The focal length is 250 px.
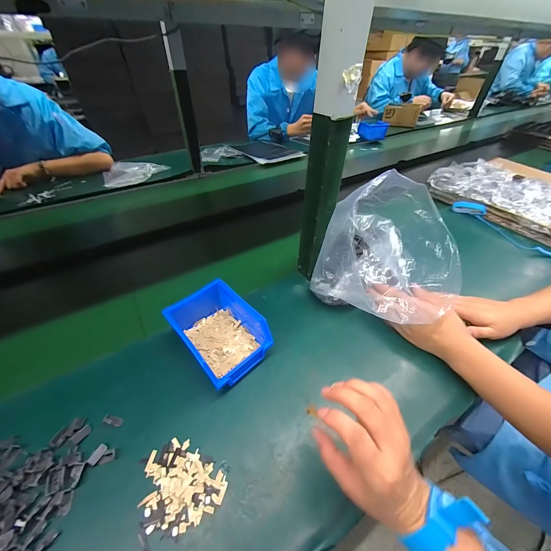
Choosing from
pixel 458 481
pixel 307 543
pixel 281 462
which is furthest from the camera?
pixel 458 481

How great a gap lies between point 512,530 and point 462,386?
0.901 metres

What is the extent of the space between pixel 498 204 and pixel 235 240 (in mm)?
754

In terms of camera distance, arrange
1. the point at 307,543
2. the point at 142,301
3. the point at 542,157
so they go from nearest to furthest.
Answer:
1. the point at 307,543
2. the point at 142,301
3. the point at 542,157

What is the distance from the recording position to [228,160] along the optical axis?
3.586ft

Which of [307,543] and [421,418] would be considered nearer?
[307,543]

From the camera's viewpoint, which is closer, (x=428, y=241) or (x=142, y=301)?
(x=428, y=241)

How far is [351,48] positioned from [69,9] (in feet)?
2.248

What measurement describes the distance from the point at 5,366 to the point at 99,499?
1.315ft

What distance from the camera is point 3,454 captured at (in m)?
0.307

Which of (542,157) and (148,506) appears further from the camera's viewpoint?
(542,157)

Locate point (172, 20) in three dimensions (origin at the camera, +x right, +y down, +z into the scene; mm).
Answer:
(-268, -663, 659)

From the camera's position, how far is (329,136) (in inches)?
13.67

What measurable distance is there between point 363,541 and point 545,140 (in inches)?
74.55

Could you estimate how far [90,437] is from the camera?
0.324 meters

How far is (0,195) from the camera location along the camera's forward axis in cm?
83.9

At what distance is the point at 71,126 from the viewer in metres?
0.890

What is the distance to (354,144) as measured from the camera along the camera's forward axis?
1312mm

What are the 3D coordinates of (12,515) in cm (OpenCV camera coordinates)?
(-27.6, 25.3, 26.7)

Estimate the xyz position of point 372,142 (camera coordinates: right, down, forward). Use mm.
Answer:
(494, -677, 1287)

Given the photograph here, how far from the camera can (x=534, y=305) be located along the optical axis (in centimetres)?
44.5

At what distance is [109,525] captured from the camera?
27.3 cm

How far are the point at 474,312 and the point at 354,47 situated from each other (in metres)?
0.451
